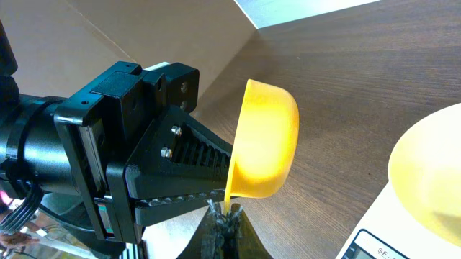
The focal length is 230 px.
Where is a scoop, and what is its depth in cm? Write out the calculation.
Pixel: (268, 126)
Opposite edges: (254, 197), (276, 87)
Apparent size = √((276 − 254)² + (197 − 87)²) = 112 px
Real size ≈ 5.5 cm
Distance = focal length × real size ÷ apparent size = 230 × 5.5 ÷ 112 = 11.3 cm
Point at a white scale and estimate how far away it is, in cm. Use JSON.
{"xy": [390, 237], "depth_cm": 21.6}
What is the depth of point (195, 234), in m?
0.07
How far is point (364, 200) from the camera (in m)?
0.27
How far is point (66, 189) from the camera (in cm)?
12.9
